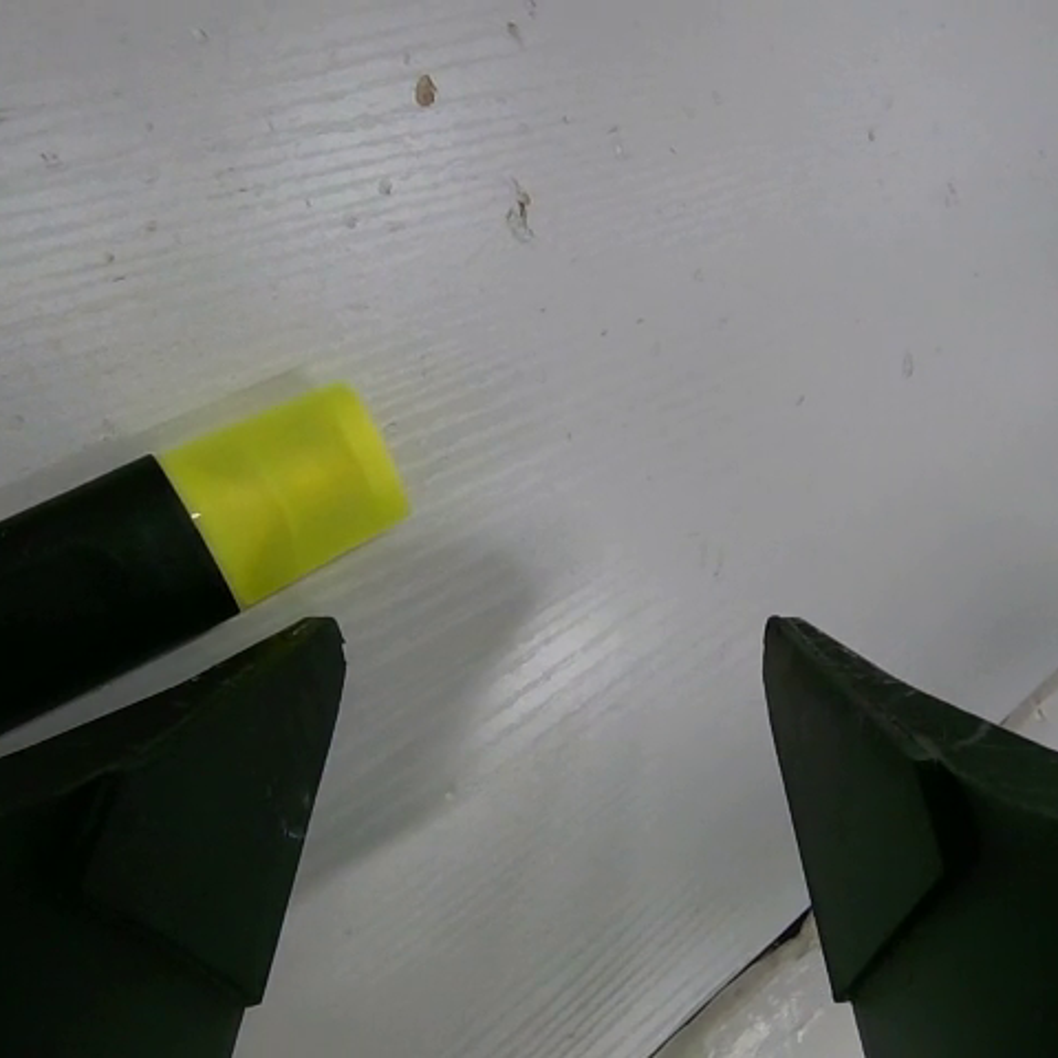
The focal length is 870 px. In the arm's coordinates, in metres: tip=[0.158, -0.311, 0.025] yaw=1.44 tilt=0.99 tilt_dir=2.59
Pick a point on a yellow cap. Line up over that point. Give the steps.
Yellow cap: pixel (289, 486)
Where the gripper would land: (490, 623)
Offset right in the image ≈ -0.041 m
Offset up in the image ≈ 0.026 m
Image right, in the arm's axes = (cos(yaw), sin(yaw)) = (cos(1.44), sin(1.44)) = (0.130, 0.991)
Image up, in the arm's axes = (-sin(yaw), cos(yaw)) = (-0.991, 0.130)
Move = offset right × image right + offset up × image up = -0.041 × (0.130, 0.991) + 0.026 × (-0.991, 0.130) = (-0.031, -0.037) m
Goal = tip + move = (0.158, -0.311) + (-0.031, -0.037) = (0.127, -0.348) m
Length of the move = √((-0.031)² + (-0.037)²) = 0.048 m
Lined up before moving (within 0.02 m)? 0.048 ≥ 0.02, so no
